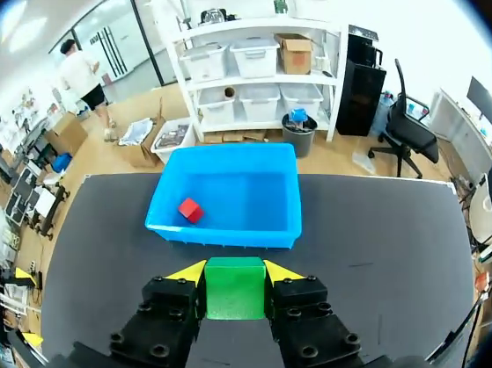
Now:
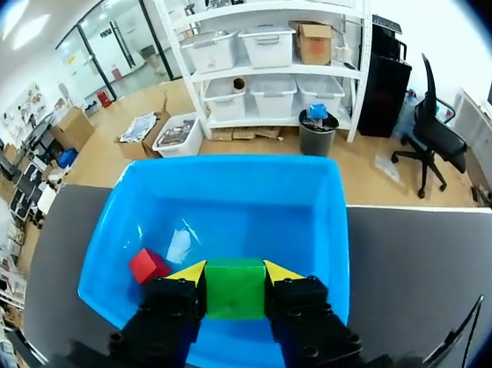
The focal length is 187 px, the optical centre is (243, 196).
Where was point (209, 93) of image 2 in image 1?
[202, 100]
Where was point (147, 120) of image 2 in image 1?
[144, 125]
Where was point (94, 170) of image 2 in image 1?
[91, 173]
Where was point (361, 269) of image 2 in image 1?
[319, 205]
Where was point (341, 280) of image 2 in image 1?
[299, 190]
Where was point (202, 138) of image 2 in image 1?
[195, 141]
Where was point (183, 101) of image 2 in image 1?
[173, 107]
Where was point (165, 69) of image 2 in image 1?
[156, 75]
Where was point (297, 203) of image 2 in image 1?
[278, 171]
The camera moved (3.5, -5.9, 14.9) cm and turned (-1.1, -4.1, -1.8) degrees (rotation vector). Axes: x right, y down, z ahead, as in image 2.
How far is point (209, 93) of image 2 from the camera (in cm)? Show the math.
In image 1: (202, 100)
Lens distortion: too large to triangulate
Estimated depth ≈ 118.7 cm
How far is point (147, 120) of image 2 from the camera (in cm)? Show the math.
In image 1: (144, 125)
Lens distortion: too large to triangulate
Estimated depth ≈ 132.7 cm
